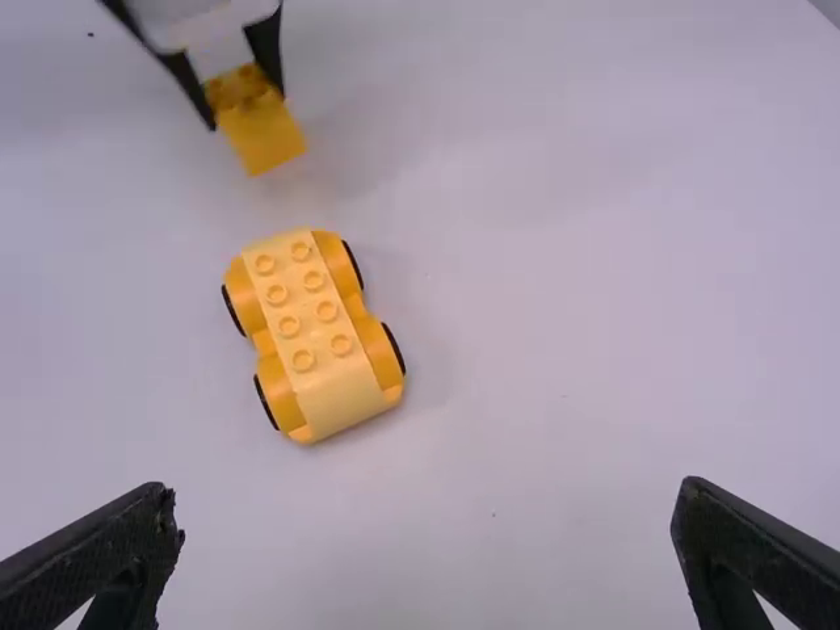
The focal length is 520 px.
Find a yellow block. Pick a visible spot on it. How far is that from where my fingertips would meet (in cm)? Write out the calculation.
Where the fingertips would meet: pixel (425, 509), depth ≈ 9.5 cm
Yellow block: pixel (255, 118), depth ≈ 24.6 cm
Forward = object depth - fingertip depth = 24.6 - 9.5 = 15.1 cm
Right of the fingertips ≈ -8.1 cm
Down from the fingertips ≈ -13.2 cm
Total distance = √(forward² + right² + down²) = √(15.1² + (-8.1)² + (-13.2)²) = 21.6 cm
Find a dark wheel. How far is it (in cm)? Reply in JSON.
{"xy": [226, 295], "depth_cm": 22.3}
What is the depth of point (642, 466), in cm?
22.6
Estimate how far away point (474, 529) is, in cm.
21.3
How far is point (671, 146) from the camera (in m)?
0.305
